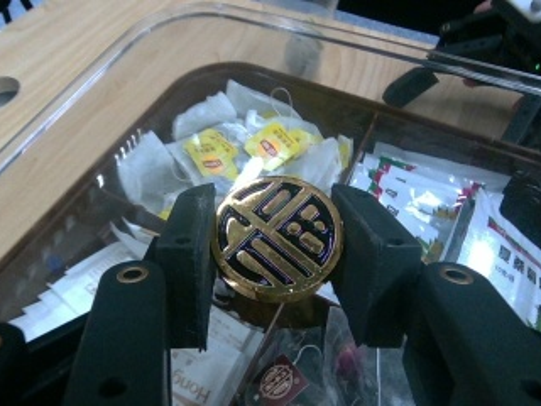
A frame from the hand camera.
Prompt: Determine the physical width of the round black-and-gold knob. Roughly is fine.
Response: Width-wise, the round black-and-gold knob comes in at 3 centimeters.

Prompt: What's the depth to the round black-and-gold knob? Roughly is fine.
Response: The camera sees the round black-and-gold knob at a depth of 10 centimeters.

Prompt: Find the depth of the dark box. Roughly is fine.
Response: The photo places the dark box at a depth of 23 centimeters.

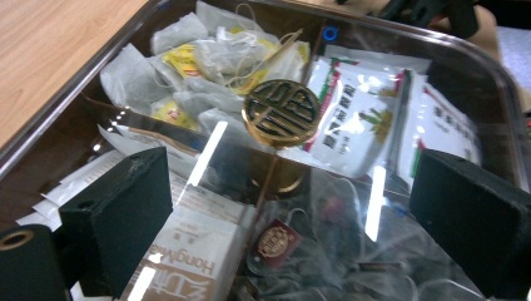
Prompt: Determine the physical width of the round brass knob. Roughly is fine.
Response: Width-wise, the round brass knob comes in at 3 centimeters.

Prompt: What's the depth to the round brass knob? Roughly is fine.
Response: The camera sees the round brass knob at a depth of 11 centimeters.

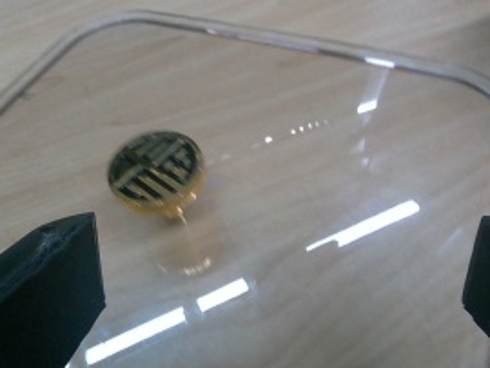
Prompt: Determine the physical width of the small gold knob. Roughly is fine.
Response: Width-wise, the small gold knob comes in at 3 centimeters.

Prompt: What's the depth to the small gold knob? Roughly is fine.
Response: The camera sees the small gold knob at a depth of 13 centimeters.

